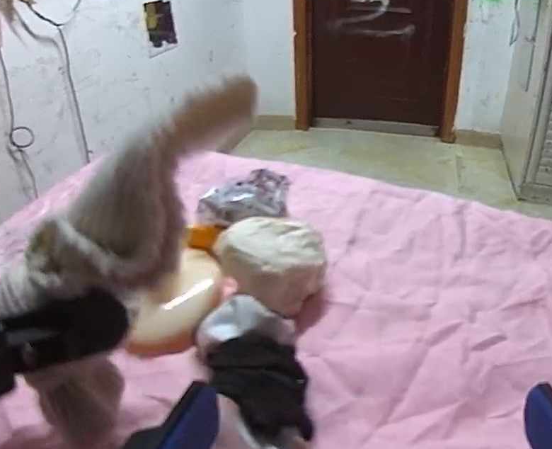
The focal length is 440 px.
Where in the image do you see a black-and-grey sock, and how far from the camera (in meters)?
[257,369], 0.155 meters

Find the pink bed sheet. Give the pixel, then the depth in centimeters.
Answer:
(504, 327), 19.4 centimeters

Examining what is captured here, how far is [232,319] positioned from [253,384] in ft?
0.101

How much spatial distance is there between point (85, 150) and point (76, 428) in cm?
132.9

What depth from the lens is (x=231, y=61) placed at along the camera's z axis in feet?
7.343

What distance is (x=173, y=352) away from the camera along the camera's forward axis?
0.689 ft

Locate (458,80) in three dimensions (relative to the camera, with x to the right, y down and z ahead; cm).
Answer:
(92.4, -78.9, 207.7)

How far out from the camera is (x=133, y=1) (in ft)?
4.528

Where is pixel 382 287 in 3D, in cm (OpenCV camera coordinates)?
(5.8, 3.4, 23.1)

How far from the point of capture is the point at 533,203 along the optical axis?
5.485 feet

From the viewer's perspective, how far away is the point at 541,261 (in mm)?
232

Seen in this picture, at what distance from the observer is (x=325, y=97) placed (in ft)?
8.013

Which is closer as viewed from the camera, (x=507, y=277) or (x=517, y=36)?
(x=507, y=277)

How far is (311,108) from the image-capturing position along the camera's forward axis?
2461 millimetres

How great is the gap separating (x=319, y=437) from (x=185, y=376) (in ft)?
0.233

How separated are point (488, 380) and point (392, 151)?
2.117 meters

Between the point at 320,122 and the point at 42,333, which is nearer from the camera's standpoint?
the point at 42,333

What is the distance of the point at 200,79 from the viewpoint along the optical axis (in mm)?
1973

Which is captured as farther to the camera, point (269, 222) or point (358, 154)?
point (358, 154)
